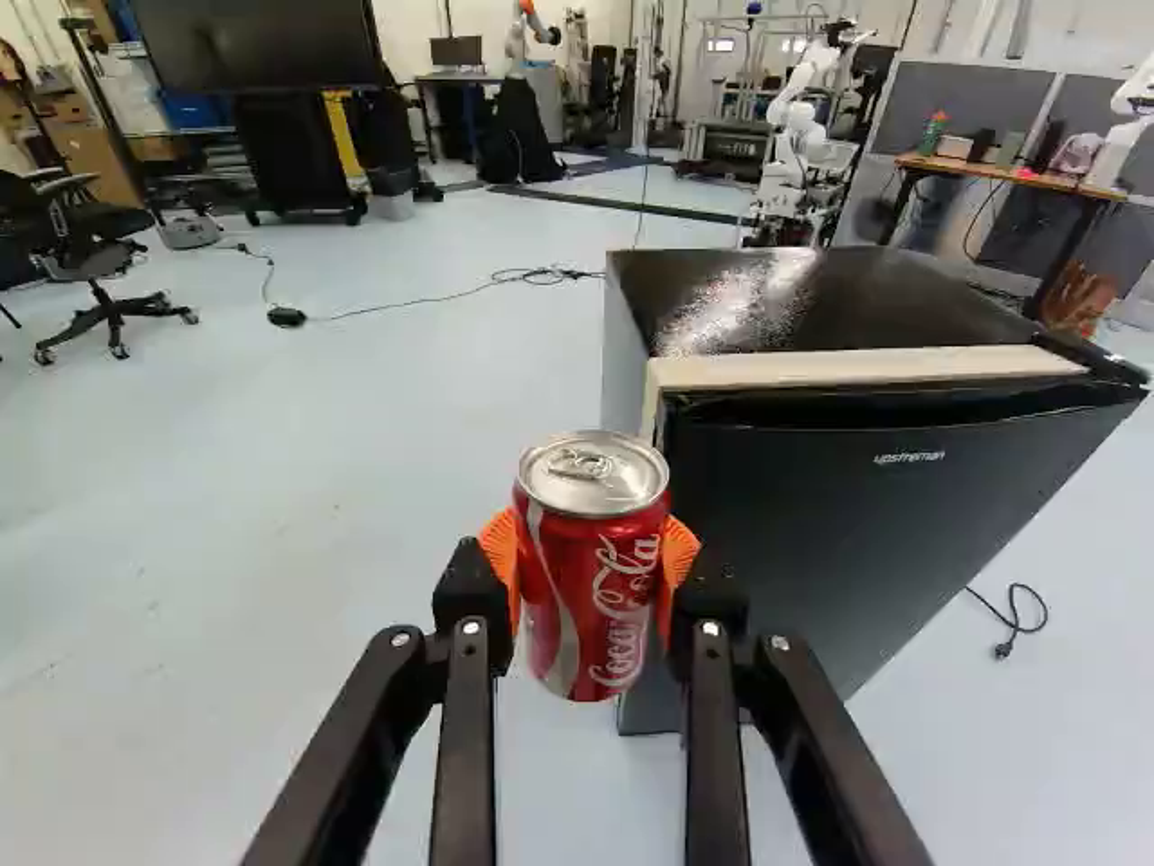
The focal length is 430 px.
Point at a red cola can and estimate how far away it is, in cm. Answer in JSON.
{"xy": [590, 491], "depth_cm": 15.0}
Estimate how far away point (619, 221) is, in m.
3.808
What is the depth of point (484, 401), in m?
1.673
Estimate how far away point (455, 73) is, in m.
5.421
